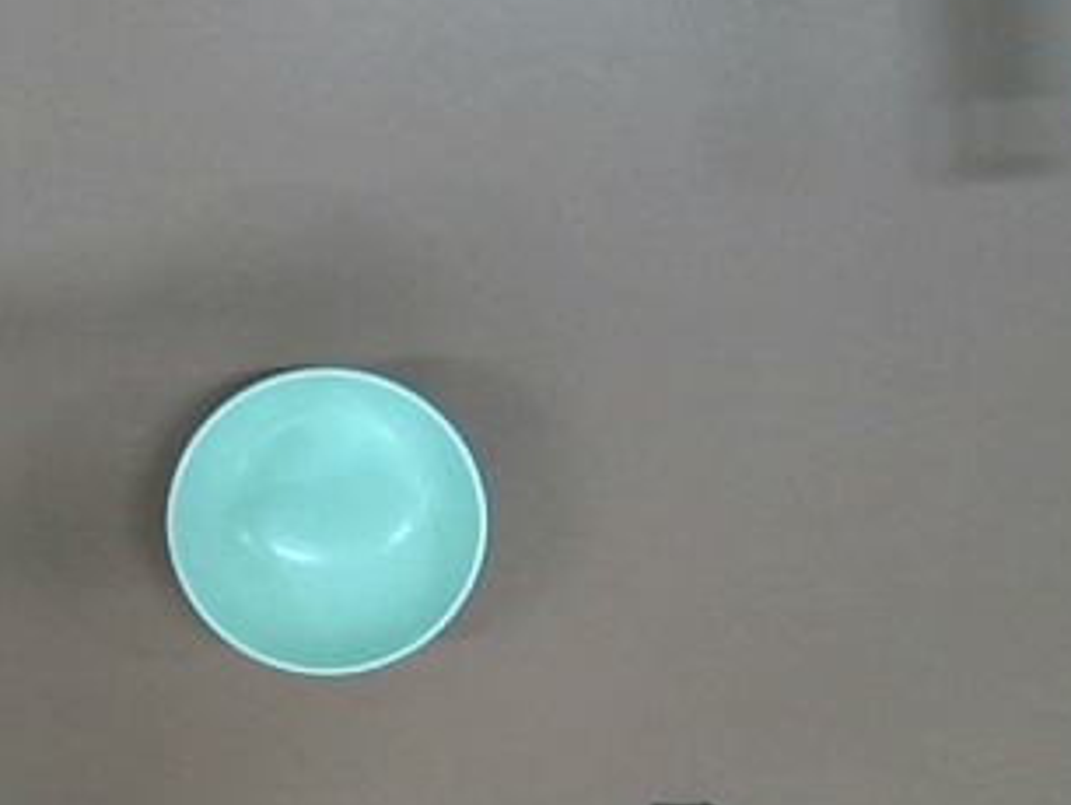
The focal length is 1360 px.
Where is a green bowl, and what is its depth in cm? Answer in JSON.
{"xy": [327, 502], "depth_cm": 61.6}
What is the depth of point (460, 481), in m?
0.598
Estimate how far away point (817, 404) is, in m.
0.608
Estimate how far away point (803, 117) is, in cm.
58.3
